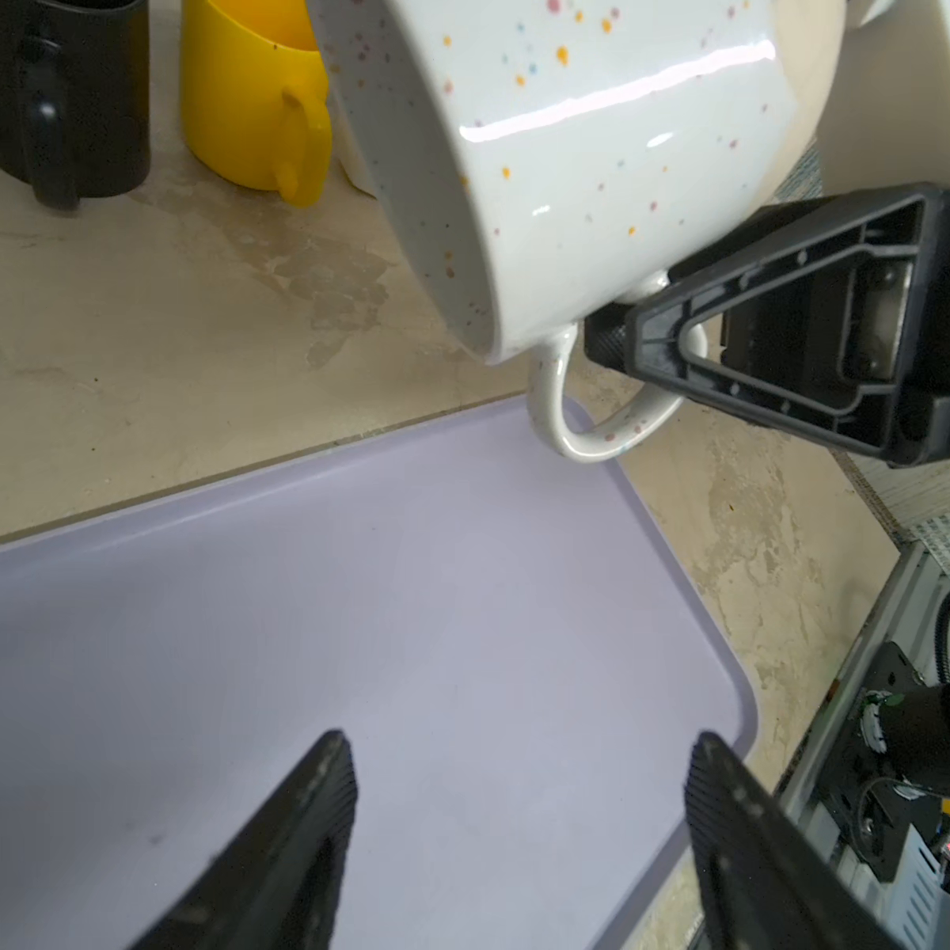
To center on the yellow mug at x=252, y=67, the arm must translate left.
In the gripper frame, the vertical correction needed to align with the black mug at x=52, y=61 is 13.0 cm up.
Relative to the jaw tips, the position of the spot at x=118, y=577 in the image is higher.
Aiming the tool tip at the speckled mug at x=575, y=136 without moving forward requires 0.9 cm right and 9.3 cm up.
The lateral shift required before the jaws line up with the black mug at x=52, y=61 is 20.5 cm left.
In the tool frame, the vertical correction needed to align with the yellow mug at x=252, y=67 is 13.7 cm up.
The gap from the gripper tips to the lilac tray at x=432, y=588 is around 20.8 cm.
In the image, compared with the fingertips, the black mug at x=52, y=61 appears higher.
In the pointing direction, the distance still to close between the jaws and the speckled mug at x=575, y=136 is 3.8 cm.
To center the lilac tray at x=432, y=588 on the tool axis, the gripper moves 4.9 cm left and 10.5 cm down.
